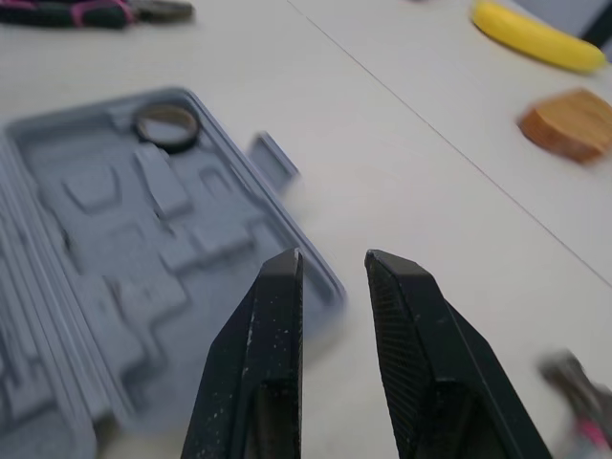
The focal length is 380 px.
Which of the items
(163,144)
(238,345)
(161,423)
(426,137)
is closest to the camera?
(238,345)

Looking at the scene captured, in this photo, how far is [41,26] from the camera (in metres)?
0.304

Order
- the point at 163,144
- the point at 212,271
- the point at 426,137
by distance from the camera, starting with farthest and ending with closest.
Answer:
the point at 426,137
the point at 163,144
the point at 212,271

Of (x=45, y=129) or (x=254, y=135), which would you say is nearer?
(x=45, y=129)

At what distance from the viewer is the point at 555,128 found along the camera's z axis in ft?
1.165

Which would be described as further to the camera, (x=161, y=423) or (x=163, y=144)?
(x=163, y=144)

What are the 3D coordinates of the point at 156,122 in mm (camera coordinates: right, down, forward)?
(-101, -73, 257)

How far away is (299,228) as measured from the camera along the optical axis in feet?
0.738

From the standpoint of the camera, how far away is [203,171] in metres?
0.241

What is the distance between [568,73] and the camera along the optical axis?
0.501 metres

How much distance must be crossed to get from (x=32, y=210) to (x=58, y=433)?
0.372 ft

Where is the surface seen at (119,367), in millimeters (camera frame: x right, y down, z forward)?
(-81, 60, 165)

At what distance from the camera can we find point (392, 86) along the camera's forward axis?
384 mm

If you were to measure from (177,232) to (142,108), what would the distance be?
101 millimetres

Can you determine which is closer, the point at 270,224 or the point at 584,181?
the point at 270,224

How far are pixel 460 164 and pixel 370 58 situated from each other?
0.525 ft

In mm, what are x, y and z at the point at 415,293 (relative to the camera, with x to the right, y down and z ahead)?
(21, 12, 72)

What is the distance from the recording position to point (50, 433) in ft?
0.484

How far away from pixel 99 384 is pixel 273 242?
0.111 meters

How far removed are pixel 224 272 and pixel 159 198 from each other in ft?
0.192

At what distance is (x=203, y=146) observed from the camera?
9.98 inches

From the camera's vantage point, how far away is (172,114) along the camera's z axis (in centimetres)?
26.1

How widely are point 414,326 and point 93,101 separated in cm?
25.9
